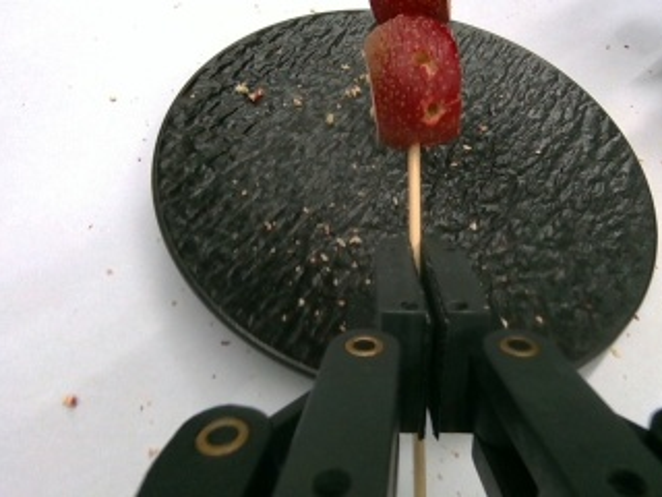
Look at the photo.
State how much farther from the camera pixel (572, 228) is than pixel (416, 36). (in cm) ~8.8 cm.
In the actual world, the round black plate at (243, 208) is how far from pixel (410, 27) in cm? ~10.2 cm.
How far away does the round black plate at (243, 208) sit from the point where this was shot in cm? ~17.8 cm.
